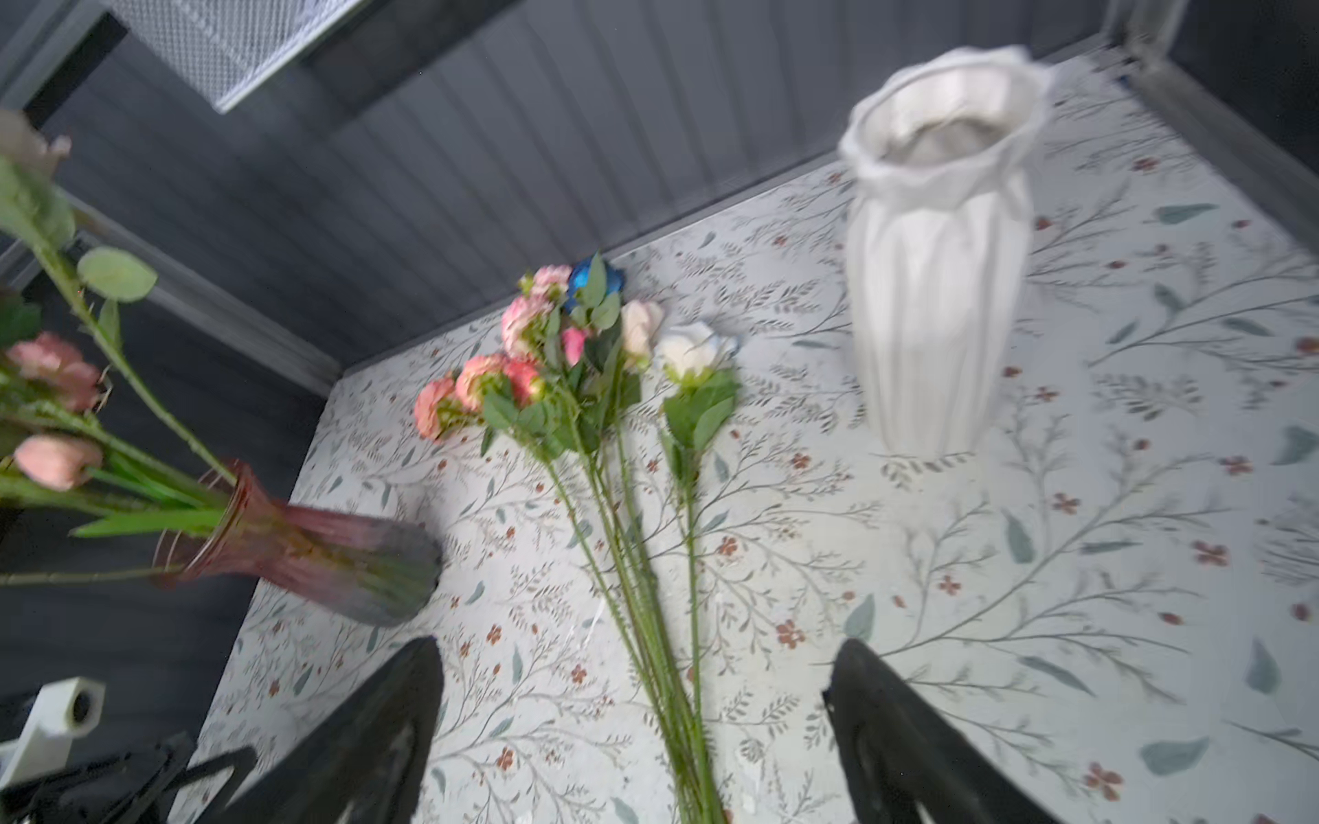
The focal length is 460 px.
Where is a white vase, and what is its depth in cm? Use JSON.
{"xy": [936, 144], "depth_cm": 21.0}
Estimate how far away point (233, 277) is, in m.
0.714
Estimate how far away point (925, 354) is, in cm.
24.1
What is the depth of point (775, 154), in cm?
56.9
